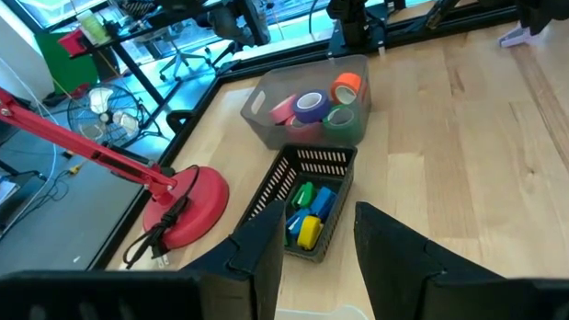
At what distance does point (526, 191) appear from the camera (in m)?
0.314

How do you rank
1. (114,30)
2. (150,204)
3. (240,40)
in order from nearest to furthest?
(150,204) < (114,30) < (240,40)

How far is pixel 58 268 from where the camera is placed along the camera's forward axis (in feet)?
6.347

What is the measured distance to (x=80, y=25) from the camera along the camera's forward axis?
2.271 metres

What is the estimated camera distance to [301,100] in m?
0.508

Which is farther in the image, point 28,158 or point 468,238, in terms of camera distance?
point 28,158

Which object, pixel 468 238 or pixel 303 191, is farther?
pixel 303 191

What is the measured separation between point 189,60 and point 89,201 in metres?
1.989

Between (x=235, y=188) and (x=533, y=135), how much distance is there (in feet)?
1.373

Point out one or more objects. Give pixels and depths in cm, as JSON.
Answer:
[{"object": "pink roll", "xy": [286, 109], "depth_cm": 52.5}, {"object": "green roll", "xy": [339, 118], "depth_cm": 47.9}, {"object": "tape bin", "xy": [259, 118], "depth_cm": 52.2}, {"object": "black basket", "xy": [270, 192], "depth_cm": 40.2}, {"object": "orange roll", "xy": [347, 85], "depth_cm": 47.6}, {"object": "purple roll", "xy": [312, 106], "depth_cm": 48.2}]

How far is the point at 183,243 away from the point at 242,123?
0.280 m

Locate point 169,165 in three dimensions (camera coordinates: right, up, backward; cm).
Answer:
(-23.6, -1.0, -61.5)

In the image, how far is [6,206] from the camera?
2.790m

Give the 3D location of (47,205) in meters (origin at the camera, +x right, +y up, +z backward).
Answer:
(-2.068, -0.397, -2.607)

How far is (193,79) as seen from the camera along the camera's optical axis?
3.332 m

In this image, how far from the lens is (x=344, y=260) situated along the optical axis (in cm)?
34.0

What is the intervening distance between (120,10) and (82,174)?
1498 mm

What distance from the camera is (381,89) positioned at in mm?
532
